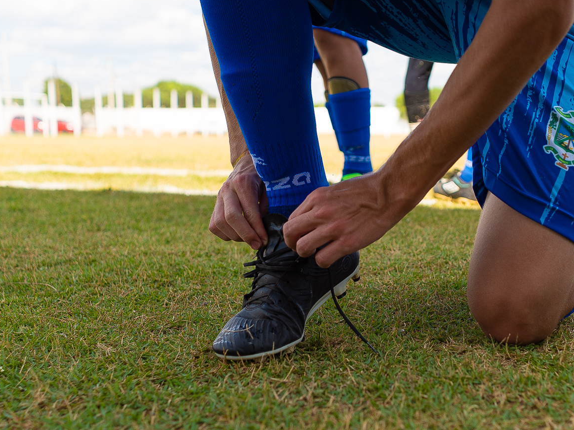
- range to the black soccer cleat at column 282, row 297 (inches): 36.8
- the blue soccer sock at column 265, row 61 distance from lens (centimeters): 94.8
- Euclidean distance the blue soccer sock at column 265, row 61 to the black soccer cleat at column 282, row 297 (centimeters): 27.5
